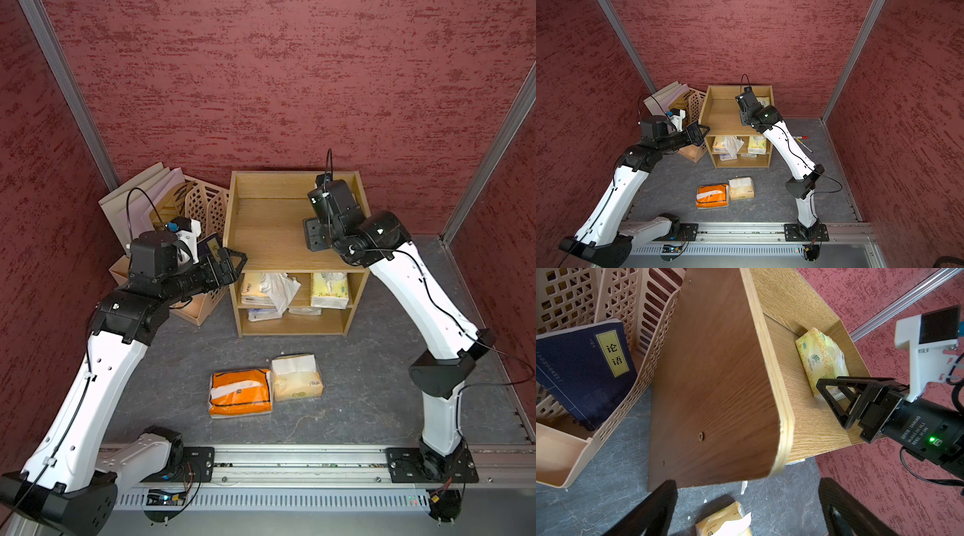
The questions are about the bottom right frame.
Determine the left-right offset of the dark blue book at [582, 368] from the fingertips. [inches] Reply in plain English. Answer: The lateral offset of the dark blue book at [582, 368] from the gripper fingertips is 11.0 inches to the left.
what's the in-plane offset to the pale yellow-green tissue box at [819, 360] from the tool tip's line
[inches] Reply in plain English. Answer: To aim the arm at the pale yellow-green tissue box at [819, 360], jog it 5.2 inches to the right and 1.0 inches up.
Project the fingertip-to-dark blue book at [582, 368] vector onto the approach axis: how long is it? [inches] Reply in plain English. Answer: The axial distance from the jaws to the dark blue book at [582, 368] is 7.4 inches.
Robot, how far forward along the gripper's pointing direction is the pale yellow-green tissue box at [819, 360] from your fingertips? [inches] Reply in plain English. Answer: The remaining forward travel before the fingers are even with the pale yellow-green tissue box at [819, 360] is 8.6 inches.
